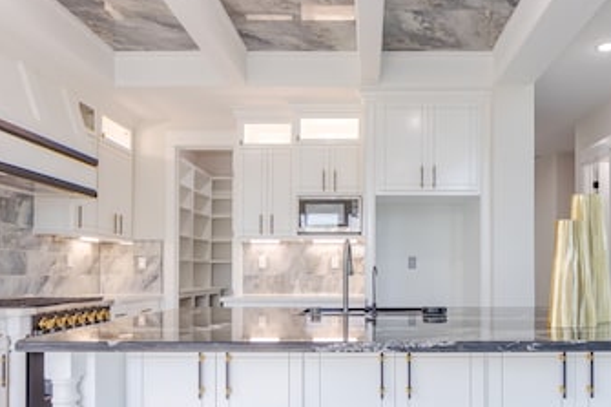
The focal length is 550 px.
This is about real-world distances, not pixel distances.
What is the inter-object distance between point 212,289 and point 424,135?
3.69 m

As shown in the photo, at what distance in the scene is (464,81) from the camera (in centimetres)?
451

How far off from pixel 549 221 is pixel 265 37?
19.2ft

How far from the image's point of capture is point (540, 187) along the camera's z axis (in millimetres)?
8553

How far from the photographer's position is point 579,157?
21.2 ft

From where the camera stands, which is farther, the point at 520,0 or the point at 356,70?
the point at 356,70

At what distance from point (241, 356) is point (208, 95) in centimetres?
318

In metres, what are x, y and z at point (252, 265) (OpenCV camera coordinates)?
(-0.51, 0.63, 5.48)

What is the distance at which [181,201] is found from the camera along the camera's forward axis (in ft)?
20.2

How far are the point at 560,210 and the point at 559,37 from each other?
204 inches

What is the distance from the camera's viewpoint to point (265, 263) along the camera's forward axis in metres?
5.48

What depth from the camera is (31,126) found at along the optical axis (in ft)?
13.1

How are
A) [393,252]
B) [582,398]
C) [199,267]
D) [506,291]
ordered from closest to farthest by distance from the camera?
[582,398] → [506,291] → [393,252] → [199,267]

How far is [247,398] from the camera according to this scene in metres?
2.18

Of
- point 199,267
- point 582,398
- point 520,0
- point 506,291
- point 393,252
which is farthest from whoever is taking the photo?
point 199,267

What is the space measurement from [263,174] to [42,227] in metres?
1.88

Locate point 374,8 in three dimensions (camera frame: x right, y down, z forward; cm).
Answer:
(41, -110, 325)

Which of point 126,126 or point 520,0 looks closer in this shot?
point 520,0

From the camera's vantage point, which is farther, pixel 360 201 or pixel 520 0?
pixel 360 201

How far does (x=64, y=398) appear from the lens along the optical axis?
1.92m

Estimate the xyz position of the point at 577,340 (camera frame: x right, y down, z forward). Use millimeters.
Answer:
(858, 431, 1638)

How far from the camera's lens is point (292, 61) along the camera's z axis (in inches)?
182

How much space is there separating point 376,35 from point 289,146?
5.61 feet
